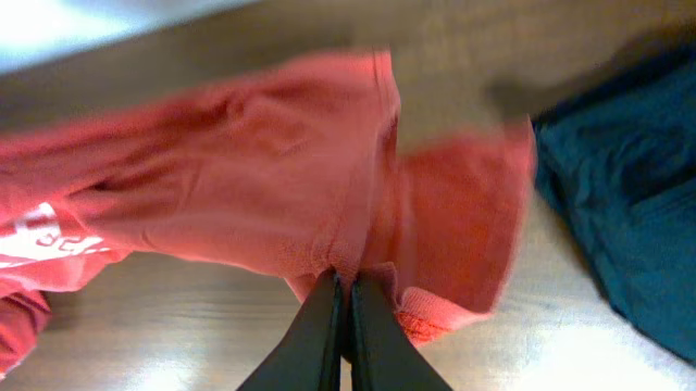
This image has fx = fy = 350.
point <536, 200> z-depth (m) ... 0.379
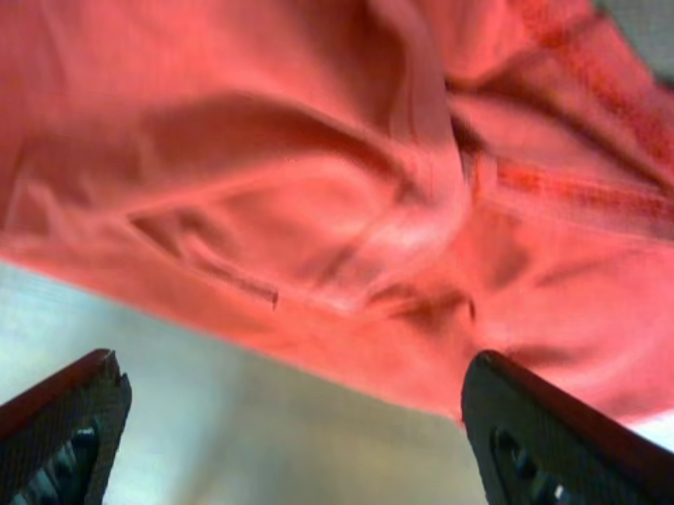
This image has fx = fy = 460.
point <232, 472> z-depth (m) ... 0.329
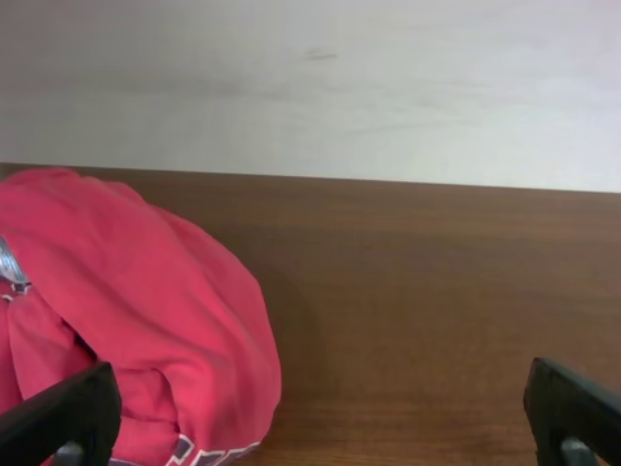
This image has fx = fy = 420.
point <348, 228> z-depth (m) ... 0.488
